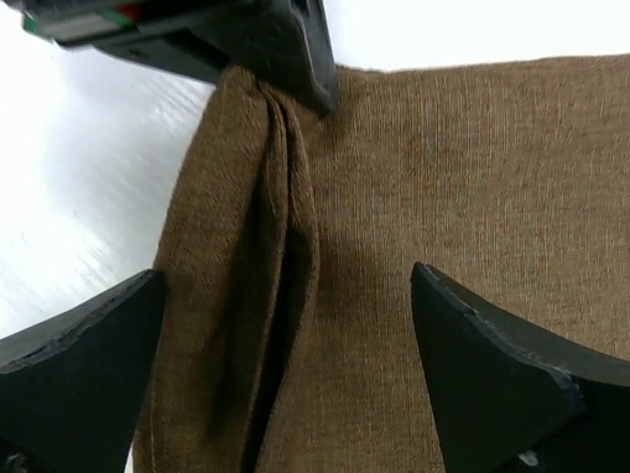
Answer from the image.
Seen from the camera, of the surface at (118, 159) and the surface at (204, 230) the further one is the surface at (118, 159).
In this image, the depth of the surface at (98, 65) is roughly 19.7cm.
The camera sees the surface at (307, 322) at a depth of 17.7cm.
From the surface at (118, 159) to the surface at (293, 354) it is 10.5cm.
